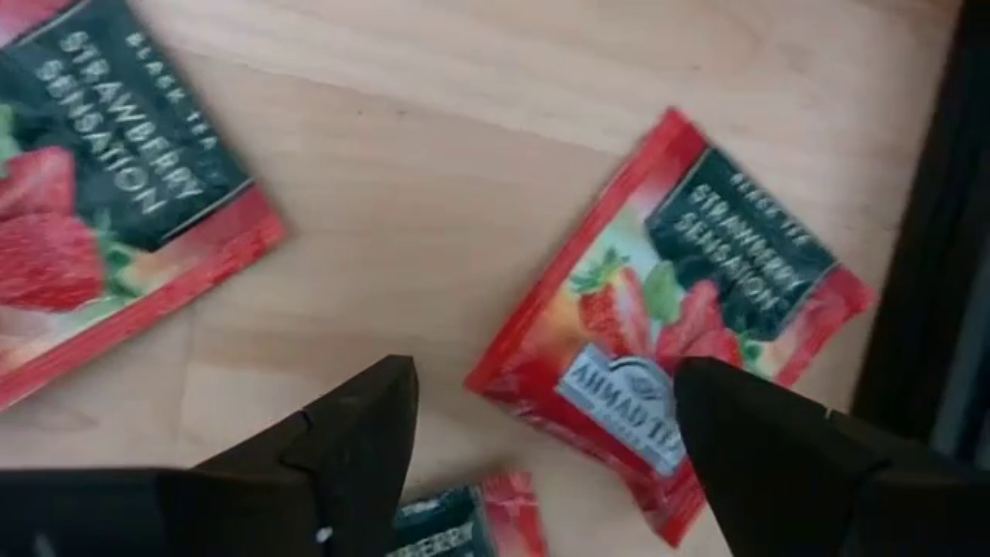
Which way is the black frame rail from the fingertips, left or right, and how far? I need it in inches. 3.7in right or so.
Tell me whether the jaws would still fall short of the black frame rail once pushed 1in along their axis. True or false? false
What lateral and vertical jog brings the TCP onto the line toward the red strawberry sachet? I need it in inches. Shift 1.1in right and 0.2in up.
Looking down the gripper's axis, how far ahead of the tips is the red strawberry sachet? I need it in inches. Roughly 0.2in ahead of the tips.
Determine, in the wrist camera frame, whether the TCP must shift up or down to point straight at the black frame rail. It has to go up to point at the black frame rail.
